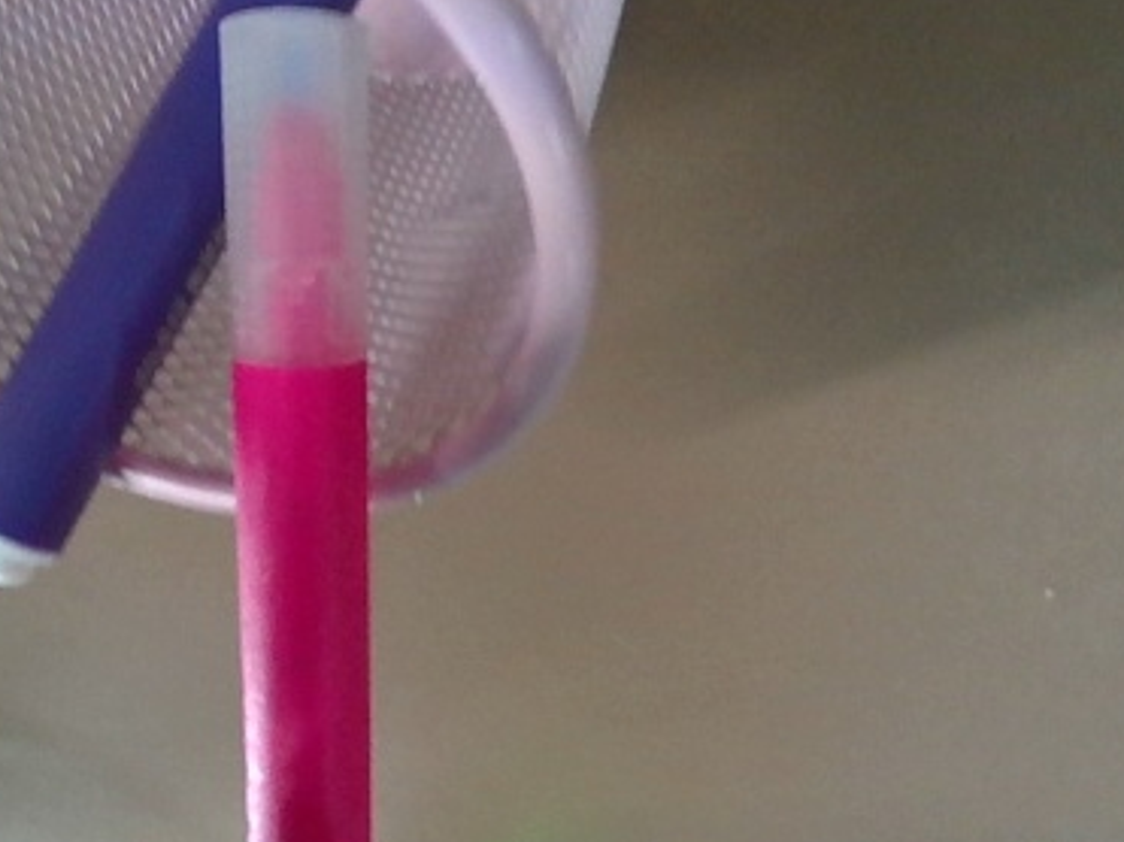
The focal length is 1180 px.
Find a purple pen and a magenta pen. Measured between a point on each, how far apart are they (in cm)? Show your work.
Purple pen: pixel (137, 277), depth ≈ 13.3 cm
Magenta pen: pixel (304, 640), depth ≈ 12.5 cm
Gap in the image plane ≈ 4.5 cm
Depth gap = 13.3 − 12.5 = 0.8 cm
Straight-line distance = √(gap in the image plane² + depth gap²) = √(4.5² + 0.8²) = 4.6 cm
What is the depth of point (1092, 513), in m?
0.246
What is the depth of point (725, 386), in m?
0.245
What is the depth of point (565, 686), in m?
0.358
